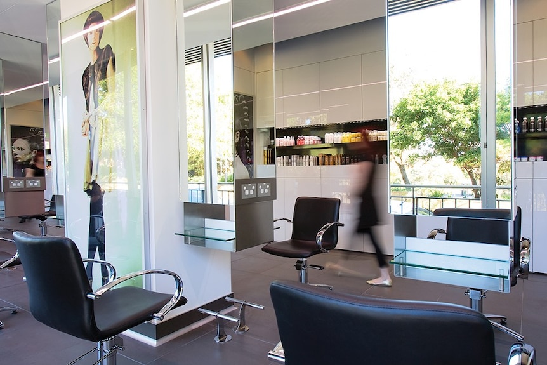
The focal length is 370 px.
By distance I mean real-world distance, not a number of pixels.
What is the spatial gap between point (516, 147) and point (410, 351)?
4370 millimetres

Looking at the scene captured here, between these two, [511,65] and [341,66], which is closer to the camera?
[511,65]

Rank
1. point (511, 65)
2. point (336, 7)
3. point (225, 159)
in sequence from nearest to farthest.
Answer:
1. point (511, 65)
2. point (225, 159)
3. point (336, 7)

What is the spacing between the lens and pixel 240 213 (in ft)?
8.48

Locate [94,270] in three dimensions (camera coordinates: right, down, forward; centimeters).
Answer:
(-144, 70, 294)

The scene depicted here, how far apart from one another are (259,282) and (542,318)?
2540mm

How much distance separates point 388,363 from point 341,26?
5.29m

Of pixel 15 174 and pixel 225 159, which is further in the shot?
pixel 15 174

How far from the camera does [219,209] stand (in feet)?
9.52

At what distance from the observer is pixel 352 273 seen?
438 centimetres

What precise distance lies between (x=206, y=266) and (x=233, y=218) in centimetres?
62

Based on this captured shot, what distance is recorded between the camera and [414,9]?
254 centimetres

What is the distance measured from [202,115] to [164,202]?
72cm

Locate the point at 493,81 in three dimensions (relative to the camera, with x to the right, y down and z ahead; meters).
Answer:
(1.47, -0.67, 2.44)

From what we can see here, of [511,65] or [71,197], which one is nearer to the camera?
[511,65]

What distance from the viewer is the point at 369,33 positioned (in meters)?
5.47

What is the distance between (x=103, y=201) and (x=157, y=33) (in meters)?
1.32

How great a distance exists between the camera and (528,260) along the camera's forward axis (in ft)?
7.56

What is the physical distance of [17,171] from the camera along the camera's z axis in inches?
200

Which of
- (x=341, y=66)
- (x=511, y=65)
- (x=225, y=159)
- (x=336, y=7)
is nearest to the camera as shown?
(x=511, y=65)

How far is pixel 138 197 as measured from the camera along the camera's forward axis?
2.60m

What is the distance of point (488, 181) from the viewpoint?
2637 millimetres

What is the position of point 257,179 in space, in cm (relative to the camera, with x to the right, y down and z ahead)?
(-12, -2, 271)
